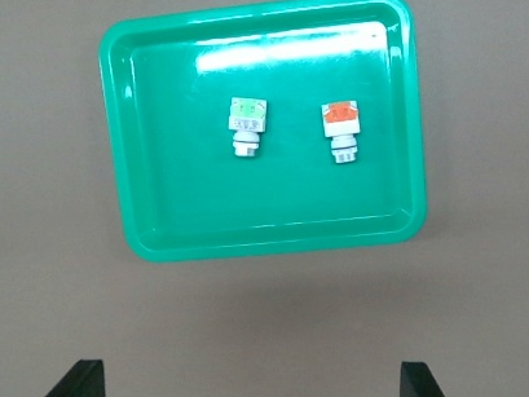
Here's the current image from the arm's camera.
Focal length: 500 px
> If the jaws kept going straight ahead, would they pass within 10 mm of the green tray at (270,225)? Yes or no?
no
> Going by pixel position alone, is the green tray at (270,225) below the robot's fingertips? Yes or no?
no
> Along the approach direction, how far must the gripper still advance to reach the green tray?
406 mm
